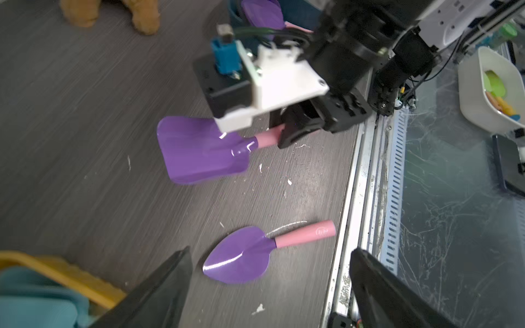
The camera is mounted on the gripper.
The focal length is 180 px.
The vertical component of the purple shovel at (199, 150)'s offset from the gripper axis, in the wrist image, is 0.010m up.
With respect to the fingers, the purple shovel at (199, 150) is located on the left.
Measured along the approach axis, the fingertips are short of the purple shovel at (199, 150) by 0.107m.
